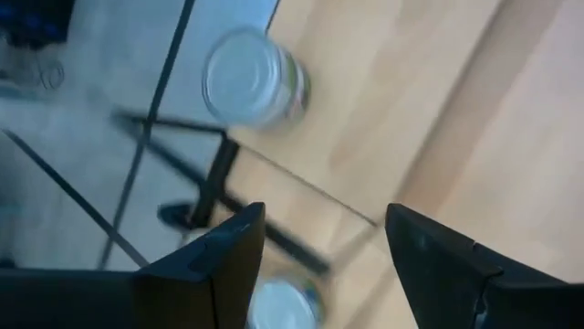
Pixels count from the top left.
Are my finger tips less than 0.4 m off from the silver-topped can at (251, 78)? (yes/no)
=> yes
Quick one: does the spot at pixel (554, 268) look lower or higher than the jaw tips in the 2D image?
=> lower
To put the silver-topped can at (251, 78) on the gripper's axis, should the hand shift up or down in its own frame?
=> up
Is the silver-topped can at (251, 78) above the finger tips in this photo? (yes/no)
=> yes
